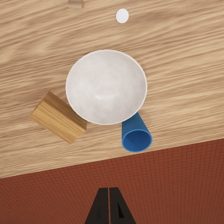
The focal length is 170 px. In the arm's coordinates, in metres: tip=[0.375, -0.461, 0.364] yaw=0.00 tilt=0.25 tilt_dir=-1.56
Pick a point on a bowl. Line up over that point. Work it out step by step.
Bowl: pixel (106, 87)
Going straight down, the gripper lands at: (103, 54)
Error right in the picture ≈ 0.005 m
Error up in the picture ≈ -0.080 m
Picture right, in the arm's axes = (cos(yaw), sin(yaw)) = (cos(0.00), sin(0.00)) = (1.000, 0.000)
Picture up, in the arm's axes = (-sin(yaw), cos(yaw)) = (0.000, 1.000)
Move = error right * picture right + error up * picture up = 0.005 * (1.000, 0.000) + (-0.080) * (0.000, 1.000) = (0.005, -0.080) m
Target = tip + move = (0.375, -0.461) + (0.005, -0.080) = (0.380, -0.541) m
Length of the move = sqrt(0.005^2 + (-0.080)^2) = 0.080 m
Already lined up (within 0.02 m)? 0.080 >= 0.02, so no
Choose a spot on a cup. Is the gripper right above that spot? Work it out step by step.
Cup: pixel (136, 137)
Going straight down, the gripper lands at: (103, 54)
Error right in the picture ≈ 0.074 m
Error up in the picture ≈ -0.195 m
Picture right, in the arm's axes = (cos(yaw), sin(yaw)) = (cos(0.00), sin(0.00)) = (1.000, 0.000)
Picture up, in the arm's axes = (-sin(yaw), cos(yaw)) = (0.000, 1.000)
Move = error right * picture right + error up * picture up = 0.074 * (1.000, 0.000) + (-0.195) * (0.000, 1.000) = (0.074, -0.195) m
Target = tip + move = (0.375, -0.461) + (0.074, -0.195) = (0.449, -0.656) m
Length of the move = sqrt(0.074^2 + (-0.195)^2) = 0.209 m
Lined up (within 0.02 m)? 0.209 >= 0.02, so no
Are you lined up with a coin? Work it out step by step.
Coin: pixel (122, 15)
Going straight down, the gripper lands at: (103, 54)
Error right in the picture ≈ 0.039 m
Error up in the picture ≈ 0.061 m
Picture right, in the arm's axes = (cos(yaw), sin(yaw)) = (cos(0.00), sin(0.00)) = (1.000, 0.000)
Picture up, in the arm's axes = (-sin(yaw), cos(yaw)) = (0.000, 1.000)
Move = error right * picture right + error up * picture up = 0.039 * (1.000, 0.000) + 0.061 * (0.000, 1.000) = (0.039, 0.061) m
Target = tip + move = (0.375, -0.461) + (0.039, 0.061) = (0.414, -0.400) m
Length of the move = sqrt(0.039^2 + 0.061^2) = 0.072 m
Lined up (within 0.02 m)? 0.072 >= 0.02, so no
